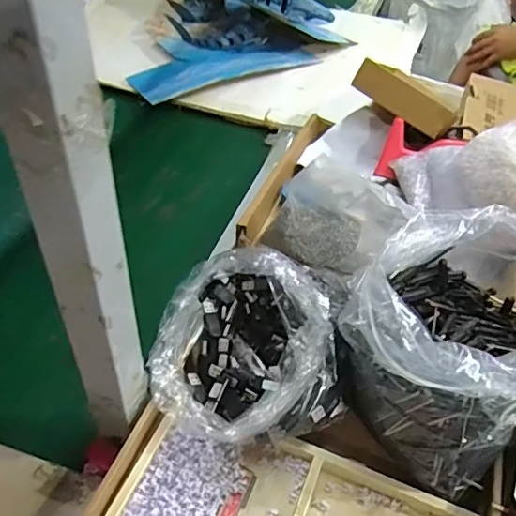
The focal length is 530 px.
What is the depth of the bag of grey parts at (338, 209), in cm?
69.0
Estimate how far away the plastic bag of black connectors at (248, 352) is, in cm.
57.0
